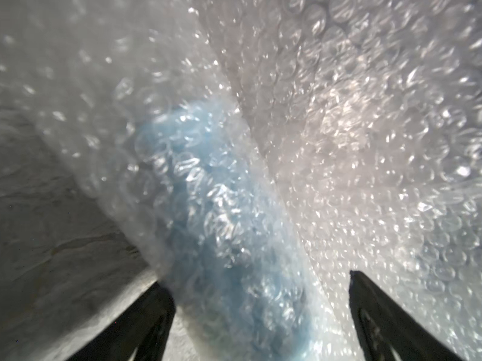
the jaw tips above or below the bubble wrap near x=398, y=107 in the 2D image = Below.
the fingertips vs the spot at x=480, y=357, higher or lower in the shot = Higher.
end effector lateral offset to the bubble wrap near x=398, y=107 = 50 mm right.
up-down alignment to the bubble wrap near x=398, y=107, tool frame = 74 mm up.
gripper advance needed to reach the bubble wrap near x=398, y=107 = 18 mm.
